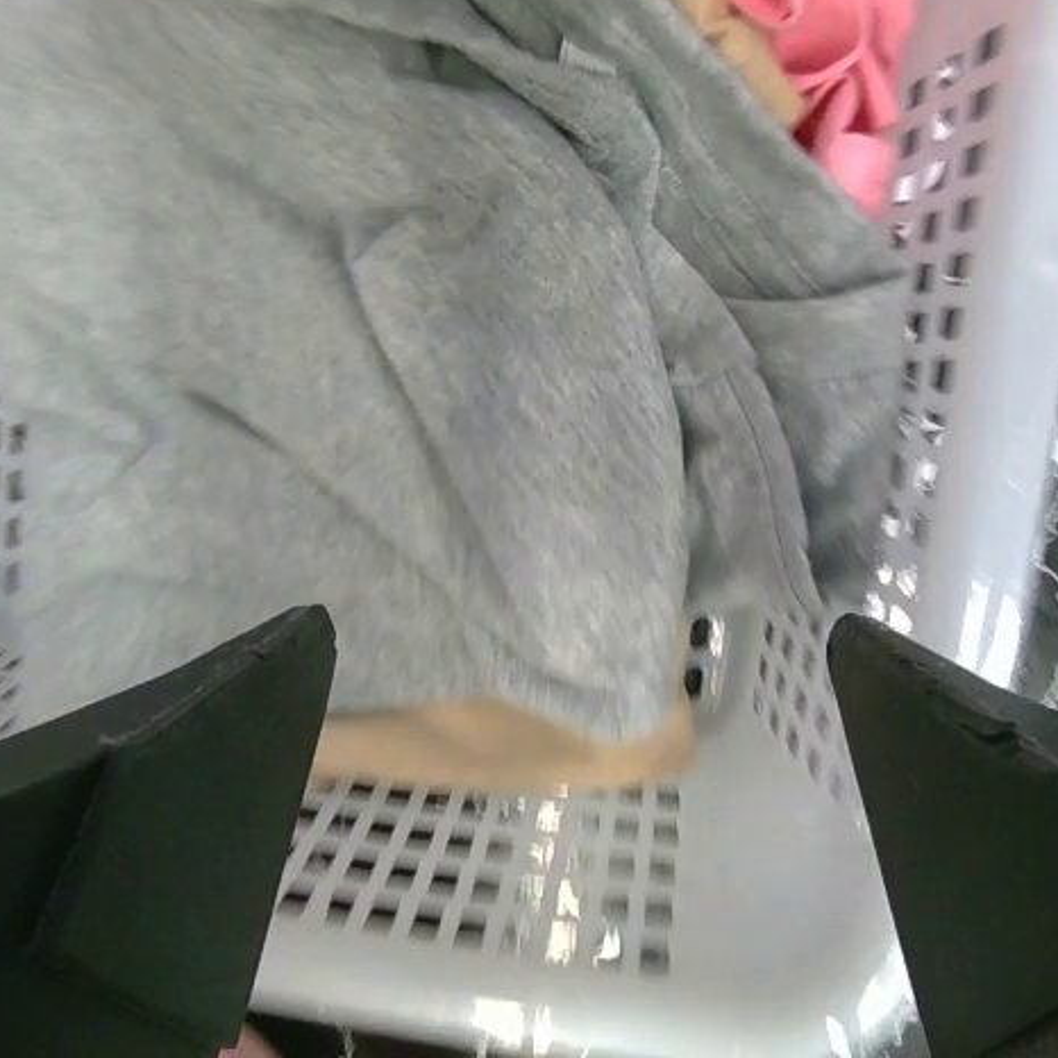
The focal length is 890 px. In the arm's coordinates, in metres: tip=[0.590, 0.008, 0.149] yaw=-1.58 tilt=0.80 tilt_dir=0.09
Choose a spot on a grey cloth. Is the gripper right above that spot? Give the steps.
Grey cloth: pixel (421, 303)
Spot straight below the gripper: (609, 588)
Error right in the picture ≈ -0.041 m
Error up in the picture ≈ 0.063 m
Picture right, in the arm's axes = (cos(yaw), sin(yaw)) = (cos(-1.58), sin(-1.58)) = (-0.009, -1.000)
Picture up, in the arm's axes = (-sin(yaw), cos(yaw)) = (1.000, -0.009)
Move = error right × picture right + error up × picture up = -0.041 × (-0.009, -1.000) + 0.063 × (1.000, -0.009) = (0.063, 0.040) m
New position = tip + move = (0.590, 0.008) + (0.063, 0.040) = (0.653, 0.048) m
Length of the move = √(0.063² + 0.040²) = 0.075 m
Lined up (within 0.02 m)? 0.075 ≥ 0.02, so no
